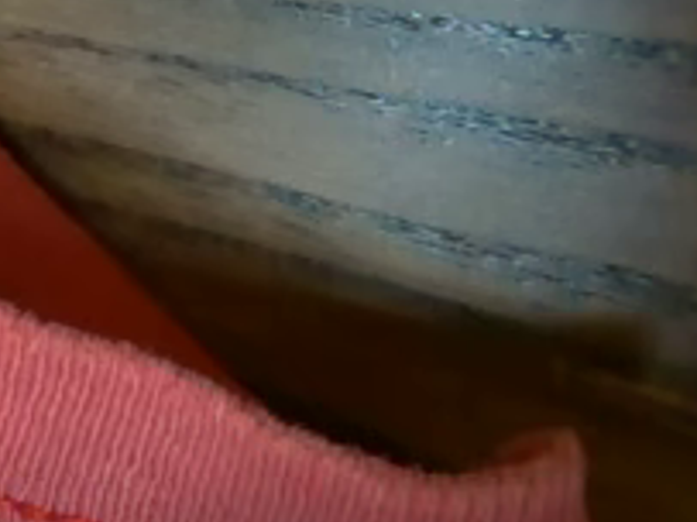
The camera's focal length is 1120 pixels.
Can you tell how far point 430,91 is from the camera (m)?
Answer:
The camera is 0.085 metres from point 430,91.
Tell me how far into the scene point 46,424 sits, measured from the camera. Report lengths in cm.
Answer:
Roughly 7.6 centimetres from the viewpoint.
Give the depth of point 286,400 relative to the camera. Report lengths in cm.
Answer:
It's about 9.5 centimetres away.
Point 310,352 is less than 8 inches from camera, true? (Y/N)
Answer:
Y.
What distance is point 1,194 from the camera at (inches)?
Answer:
That's 3.5 inches.
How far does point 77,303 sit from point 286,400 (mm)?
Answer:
Close to 19 millimetres.
